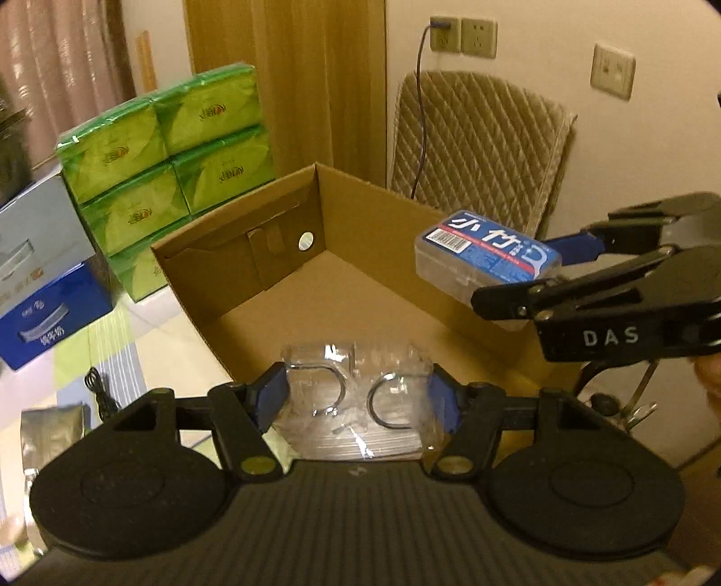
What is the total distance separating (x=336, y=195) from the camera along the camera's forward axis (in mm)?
381

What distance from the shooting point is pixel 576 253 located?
0.177 metres

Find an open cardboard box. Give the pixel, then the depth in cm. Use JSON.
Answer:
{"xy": [361, 280], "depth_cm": 42.3}

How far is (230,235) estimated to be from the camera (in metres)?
0.337

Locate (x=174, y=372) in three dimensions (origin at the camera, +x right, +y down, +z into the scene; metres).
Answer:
(-0.205, 0.094, 0.327)

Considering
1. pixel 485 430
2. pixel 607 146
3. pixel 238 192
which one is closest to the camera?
pixel 485 430

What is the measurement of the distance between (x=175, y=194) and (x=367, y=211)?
24.5cm

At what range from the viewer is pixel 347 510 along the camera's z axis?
0.049 meters

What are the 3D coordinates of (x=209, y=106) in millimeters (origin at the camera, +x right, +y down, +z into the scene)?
(-181, -222, 339)

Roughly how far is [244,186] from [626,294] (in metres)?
0.439

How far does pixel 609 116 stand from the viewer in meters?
0.442

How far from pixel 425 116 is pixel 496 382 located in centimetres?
63.3

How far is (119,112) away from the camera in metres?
0.275

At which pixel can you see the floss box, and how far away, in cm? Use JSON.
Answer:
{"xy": [487, 262], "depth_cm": 18.0}

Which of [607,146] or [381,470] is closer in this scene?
[381,470]

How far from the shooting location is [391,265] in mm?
379

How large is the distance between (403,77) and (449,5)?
8.78 inches

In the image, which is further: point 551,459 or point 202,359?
point 202,359

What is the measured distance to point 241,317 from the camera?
381mm
